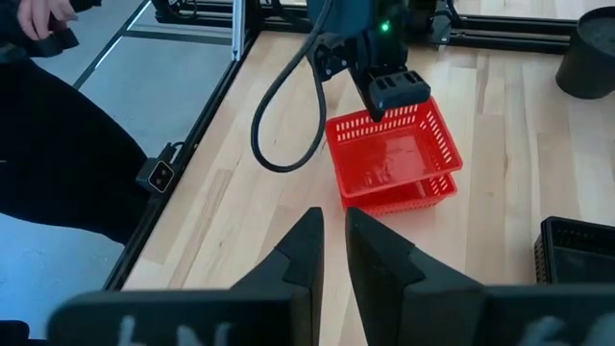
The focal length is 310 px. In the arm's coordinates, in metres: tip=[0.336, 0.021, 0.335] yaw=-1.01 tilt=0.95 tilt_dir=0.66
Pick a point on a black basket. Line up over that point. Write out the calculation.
Black basket: at (575, 243)
Spot straight below the gripper: (351, 336)
Error right in the picture ≈ 0.282 m
Error up in the picture ≈ 0.093 m
Picture right, in the arm's axes = (cos(yaw), sin(yaw)) = (cos(-1.01), sin(-1.01)) = (0.532, -0.847)
Picture up, in the arm's axes = (-sin(yaw), cos(yaw)) = (0.847, 0.532)
Move = error right * picture right + error up * picture up = 0.282 * (0.532, -0.847) + 0.093 * (0.847, 0.532) = (0.229, -0.189) m
New position = tip + move = (0.336, 0.021) + (0.229, -0.189) = (0.565, -0.168) m
Length of the move = sqrt(0.229^2 + (-0.189)^2) = 0.297 m
Lined up to begin with (within 0.02 m)? 0.297 >= 0.02, so no
